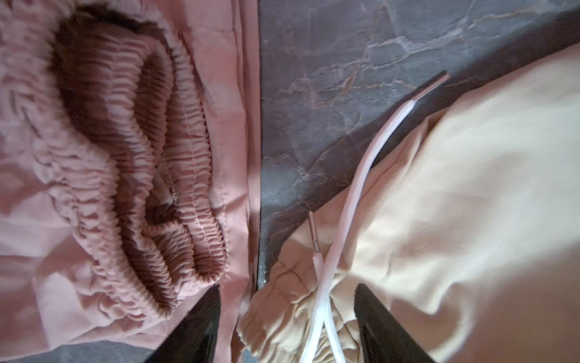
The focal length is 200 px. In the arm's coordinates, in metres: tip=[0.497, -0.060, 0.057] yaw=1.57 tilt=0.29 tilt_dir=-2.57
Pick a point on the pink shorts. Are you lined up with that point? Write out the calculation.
Pink shorts: at (125, 172)
Where the gripper would land: (294, 257)
Gap right in the image ≈ -0.076 m
Gap up in the image ≈ 0.053 m
Image right, in the arm's axes = (cos(yaw), sin(yaw)) = (cos(1.57), sin(1.57)) = (0.001, 1.000)
Image up, in the arm's axes = (-sin(yaw), cos(yaw)) = (-1.000, 0.001)
Move = gap right × image right + gap up × image up = -0.076 × (0.001, 1.000) + 0.053 × (-1.000, 0.001) = (-0.053, -0.076) m
Target = tip + move = (0.497, -0.060) + (-0.053, -0.076) = (0.444, -0.136) m
Length of the move = √((-0.053)² + (-0.076)²) = 0.093 m
Lined up (within 0.02 m)? 0.093 ≥ 0.02, so no
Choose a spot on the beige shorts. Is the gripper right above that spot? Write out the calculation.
Beige shorts: at (455, 204)
Where the gripper would land: (294, 257)
Gap right in the image ≈ 0.088 m
Gap up in the image ≈ 0.032 m
Image right, in the arm's axes = (cos(yaw), sin(yaw)) = (cos(1.57), sin(1.57)) = (0.001, 1.000)
Image up, in the arm's axes = (-sin(yaw), cos(yaw)) = (-1.000, 0.001)
Move = gap right × image right + gap up × image up = 0.088 × (0.001, 1.000) + 0.032 × (-1.000, 0.001) = (-0.032, 0.088) m
Target = tip + move = (0.497, -0.060) + (-0.032, 0.088) = (0.465, 0.028) m
Length of the move = √((-0.032)² + 0.088²) = 0.094 m
Lined up (within 0.02 m)? 0.094 ≥ 0.02, so no
